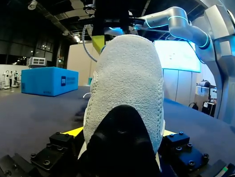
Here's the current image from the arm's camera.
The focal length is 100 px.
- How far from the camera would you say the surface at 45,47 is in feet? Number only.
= 13.2
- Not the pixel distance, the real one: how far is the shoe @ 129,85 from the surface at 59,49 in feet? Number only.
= 21.6
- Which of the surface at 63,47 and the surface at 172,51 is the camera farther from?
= surface at 63,47
